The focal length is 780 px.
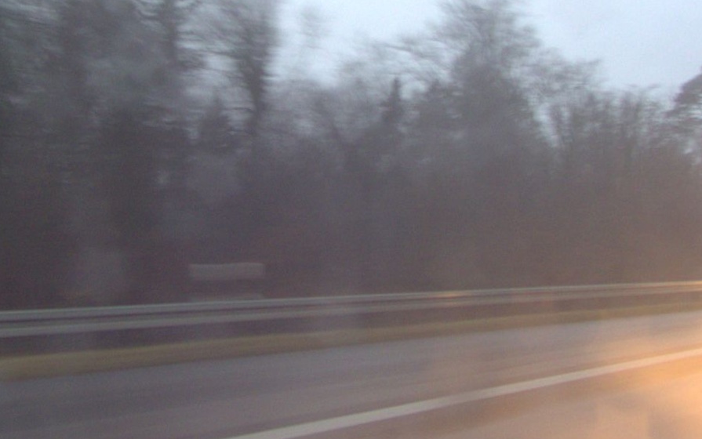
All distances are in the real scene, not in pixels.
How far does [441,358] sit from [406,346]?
4.89 ft

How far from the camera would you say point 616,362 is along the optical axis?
11192 millimetres

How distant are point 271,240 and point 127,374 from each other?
16.1 meters

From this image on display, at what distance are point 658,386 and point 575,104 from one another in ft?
201

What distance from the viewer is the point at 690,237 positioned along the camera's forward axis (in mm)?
48256

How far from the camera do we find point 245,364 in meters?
10.2

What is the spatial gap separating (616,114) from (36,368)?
56.0 m

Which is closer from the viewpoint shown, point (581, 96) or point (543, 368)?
point (543, 368)

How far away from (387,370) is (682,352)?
5203 mm

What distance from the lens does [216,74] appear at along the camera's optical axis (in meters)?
2.19

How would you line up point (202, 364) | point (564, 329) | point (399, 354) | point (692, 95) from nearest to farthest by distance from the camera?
point (202, 364) < point (399, 354) < point (564, 329) < point (692, 95)

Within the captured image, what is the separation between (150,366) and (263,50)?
8171 mm

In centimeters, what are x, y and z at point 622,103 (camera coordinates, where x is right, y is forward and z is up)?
(1875, 5847, 775)

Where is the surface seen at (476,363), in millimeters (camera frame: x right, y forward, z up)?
(1641, 10736, -1871)

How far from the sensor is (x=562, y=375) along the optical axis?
9833mm

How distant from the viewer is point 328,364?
404 inches

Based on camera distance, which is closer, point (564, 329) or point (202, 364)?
point (202, 364)

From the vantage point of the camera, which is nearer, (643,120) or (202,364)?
(202,364)

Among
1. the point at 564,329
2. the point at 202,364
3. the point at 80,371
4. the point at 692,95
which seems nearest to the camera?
the point at 80,371

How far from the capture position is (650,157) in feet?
193

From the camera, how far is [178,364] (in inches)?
403

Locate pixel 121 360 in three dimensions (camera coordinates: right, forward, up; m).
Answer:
(-3.02, 9.93, -1.80)

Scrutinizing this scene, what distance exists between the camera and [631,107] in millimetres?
57990
